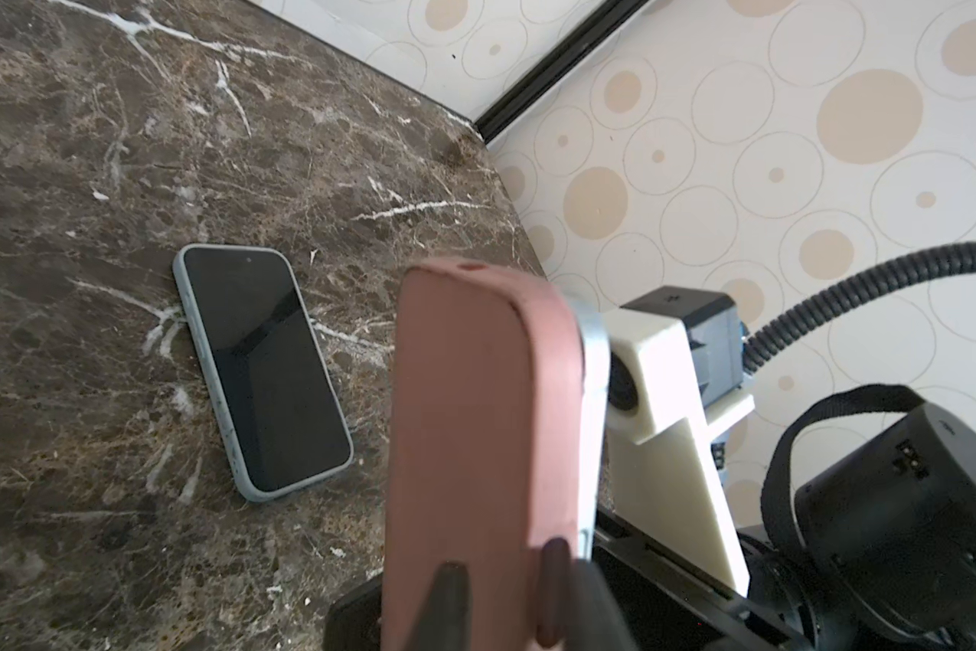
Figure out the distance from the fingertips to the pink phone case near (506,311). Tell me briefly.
Straight-line range from the fingertips to the pink phone case near (506,311): 5.0cm.
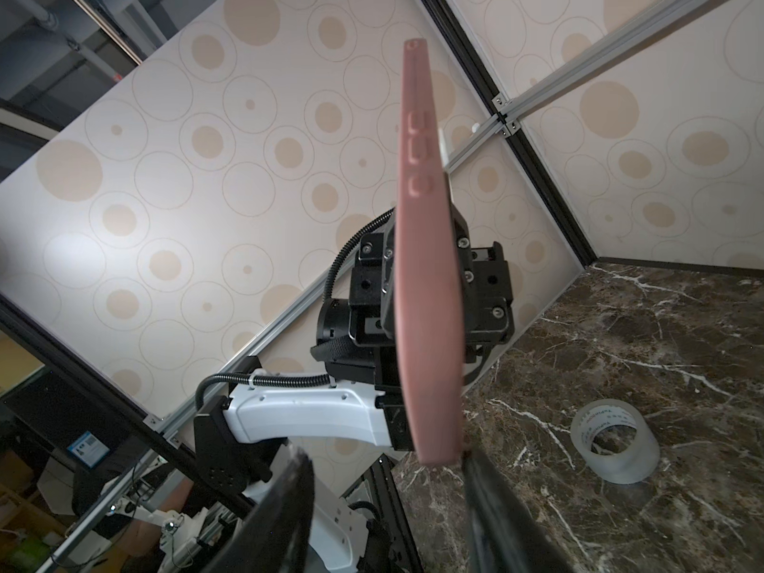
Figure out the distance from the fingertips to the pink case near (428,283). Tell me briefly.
Straight-line range from the fingertips to the pink case near (428,283): 6.5cm.
